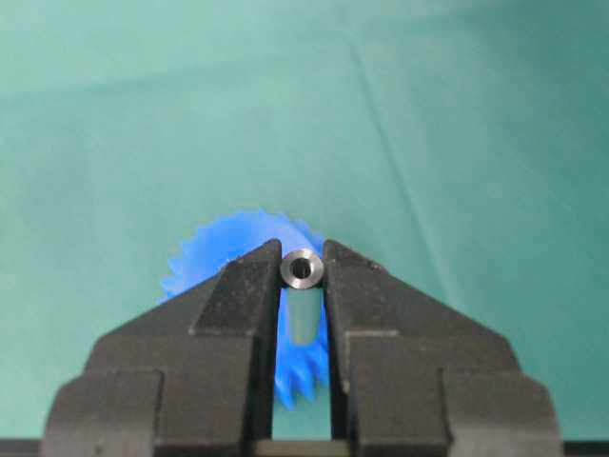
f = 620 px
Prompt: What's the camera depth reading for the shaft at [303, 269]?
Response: 144 millimetres

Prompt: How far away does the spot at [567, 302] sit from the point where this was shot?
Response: 282 millimetres

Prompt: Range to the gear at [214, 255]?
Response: 255 millimetres

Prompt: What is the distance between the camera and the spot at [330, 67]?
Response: 358 millimetres

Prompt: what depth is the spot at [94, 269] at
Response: 302 millimetres

